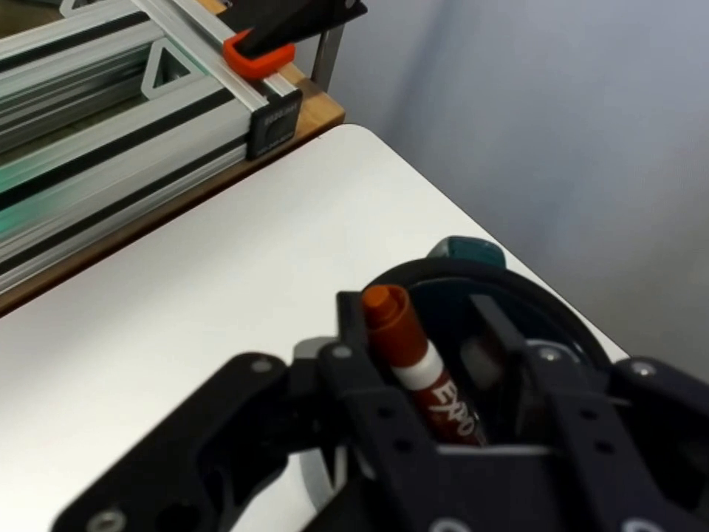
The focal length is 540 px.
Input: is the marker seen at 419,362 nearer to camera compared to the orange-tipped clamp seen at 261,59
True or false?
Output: True.
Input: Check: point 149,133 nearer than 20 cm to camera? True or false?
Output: False.
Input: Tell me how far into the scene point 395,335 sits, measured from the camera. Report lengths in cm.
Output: 16 cm.
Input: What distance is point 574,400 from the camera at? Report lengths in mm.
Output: 104 mm.
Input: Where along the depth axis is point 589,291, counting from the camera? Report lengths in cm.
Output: 106 cm.
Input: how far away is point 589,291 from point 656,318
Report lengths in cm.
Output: 12 cm.
